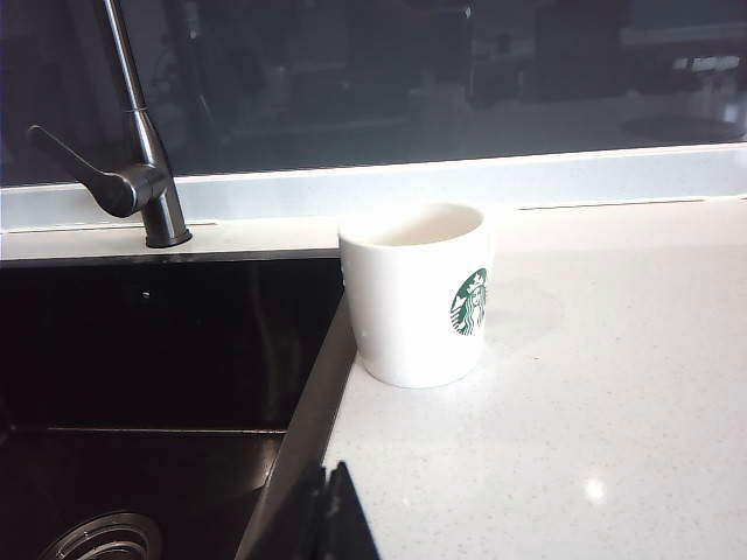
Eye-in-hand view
### To grasp the white ceramic cylindrical mug near (416,263), what opening width is needed?
7.8 cm.

### Before I go further, how long is the white ceramic cylindrical mug near (416,263)?
11.1 cm.

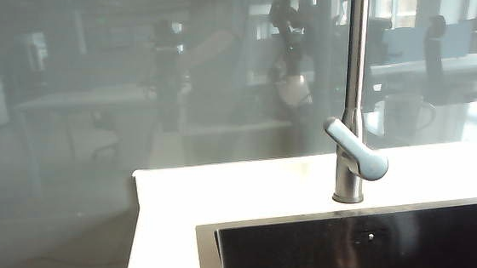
### To grasp the mug near (402,107), what opening width is needed?
8.9 cm.

